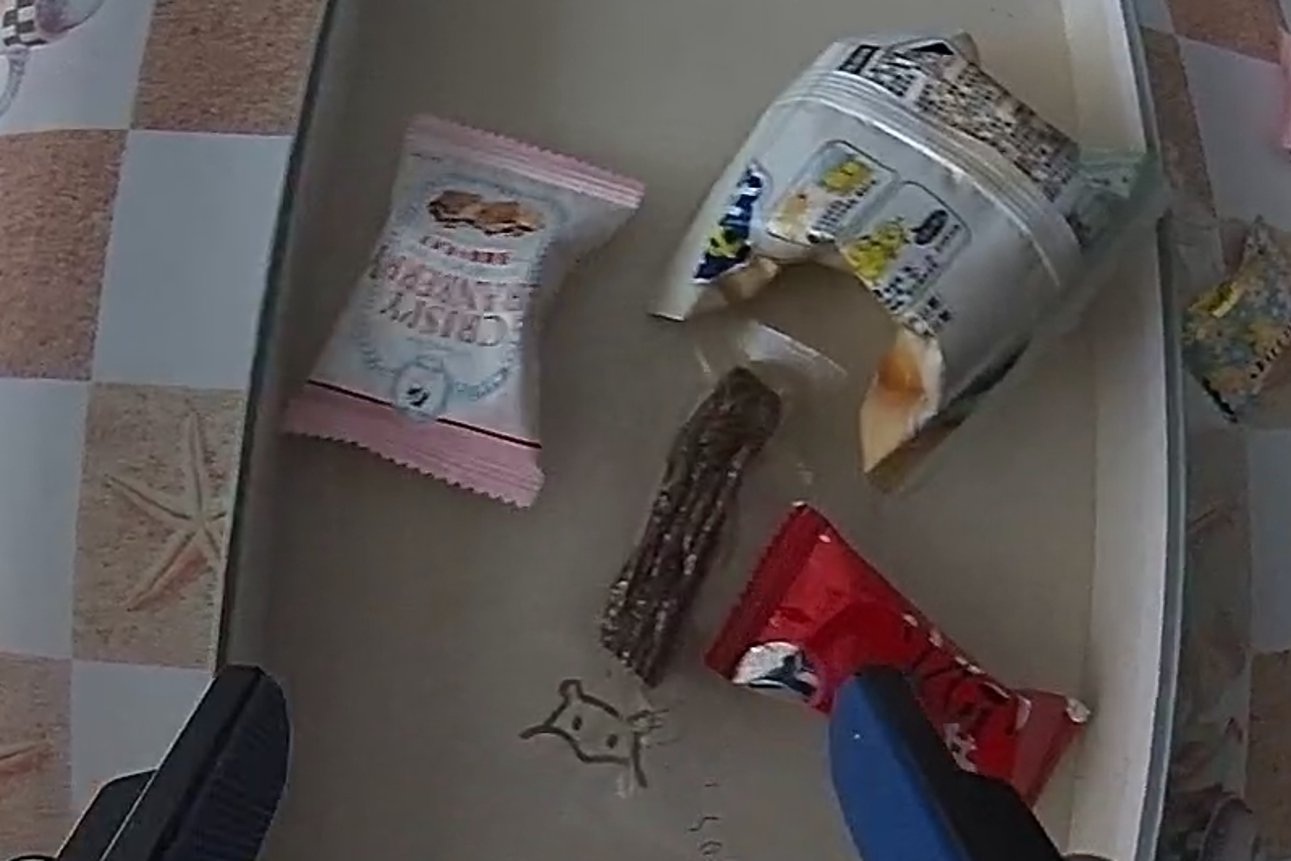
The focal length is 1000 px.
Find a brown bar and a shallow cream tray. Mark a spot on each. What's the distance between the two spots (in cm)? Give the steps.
Brown bar: pixel (696, 525), depth ≈ 20.6 cm
Shallow cream tray: pixel (324, 169), depth ≈ 21.5 cm
Difference across the image ≈ 11.3 cm
Depth difference = 21.5 − 20.6 = 0.9 cm
Distance = √(difference across the image² + depth difference²) = √(11.3² + 0.9²) = 11.3 cm
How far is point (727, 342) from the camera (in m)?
0.23
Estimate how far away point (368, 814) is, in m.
0.20
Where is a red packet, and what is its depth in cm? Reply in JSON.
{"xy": [830, 604], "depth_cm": 20.5}
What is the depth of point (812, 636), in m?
0.20
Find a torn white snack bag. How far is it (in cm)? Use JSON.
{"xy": [906, 233], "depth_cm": 17.6}
